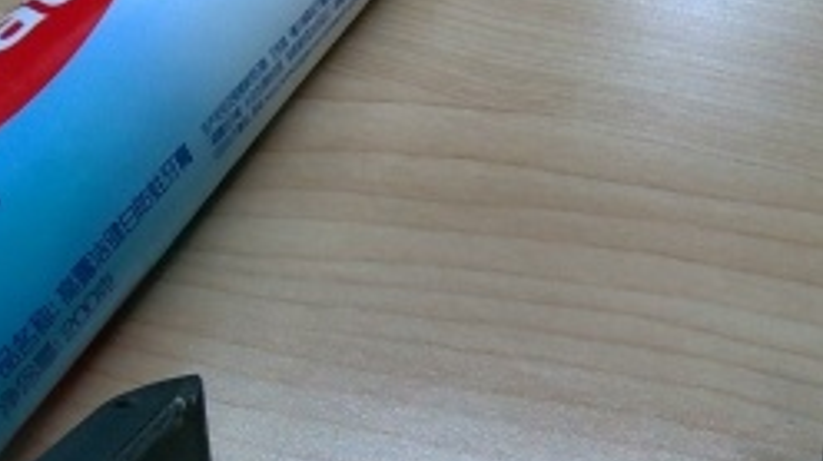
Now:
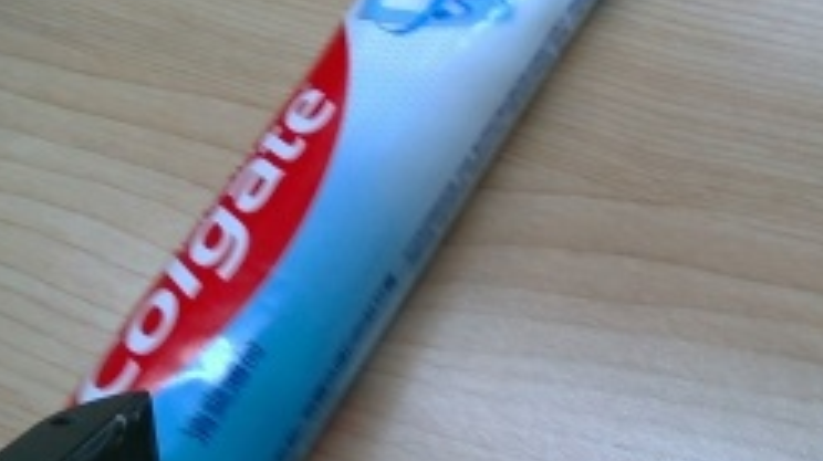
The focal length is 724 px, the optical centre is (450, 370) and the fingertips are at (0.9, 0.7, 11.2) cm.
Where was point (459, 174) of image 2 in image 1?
[274, 53]
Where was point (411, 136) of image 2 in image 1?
out of view
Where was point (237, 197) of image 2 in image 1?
out of view
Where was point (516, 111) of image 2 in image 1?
[342, 11]
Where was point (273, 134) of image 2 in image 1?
out of view
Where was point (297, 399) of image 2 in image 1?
[47, 267]
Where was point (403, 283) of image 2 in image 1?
[203, 171]
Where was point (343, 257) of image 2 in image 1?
[118, 109]
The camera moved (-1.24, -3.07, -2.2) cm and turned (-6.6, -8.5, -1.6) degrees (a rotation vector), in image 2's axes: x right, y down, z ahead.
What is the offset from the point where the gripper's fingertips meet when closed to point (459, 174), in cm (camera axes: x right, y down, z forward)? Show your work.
Same point in image 1: (274, 53)
Lens distortion: small
Corrected for the turn = (274, 53) rotated by (6.6, 8.5, 1.6) degrees = (388, -46)
Parallax in y = -46 - 174 = -220 px
Pixels from centre = -46 - 370 = -416 px
Depth = (focal length * move down - pixels from centre * move ahead) / parallax = (724 * (-3.07) - (-416) * (-2.2)) / (-220) = (-2222.68 - 915.2) / (-220) = -3137.88 / (-220) = 14.3 cm
Right of the camera = (x - centre x) * depth / focal length = (459 - 450) * 14.3 / 724 = 0.2 cm
Down from the camera = (y - centre y) * depth / focal length = (174 - 370) * 14.3 / 724 = -3.9 cm
From the fingertips = (right, down, depth) - fingertips = (0.2, -3.9, 14.3) - (0.9, 0.7, 11.2) = (-0.7, -4.6, 3.1) cm
Would closing now pinch that exact spot? no
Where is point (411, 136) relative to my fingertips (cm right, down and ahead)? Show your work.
Same point in image 1: out of view, so can't triangulate
Estimated depth ~ 13.4 cm
Right of the camera = (x - centre x) * depth / focal length = (411 - 450) * 13.4 / 724 = -0.7 cm
Down from the camera = (y - centre y) * depth / focal length = (136 - 370) * 13.4 / 724 = -4.3 cm
From the fingertips = (right, down, depth) - fingertips = (-0.7, -4.3, 13.4) - (0.9, 0.7, 11.2) = (-1.6, -5.0, 2.2) cm
Would closing now pinch that exact spot? no
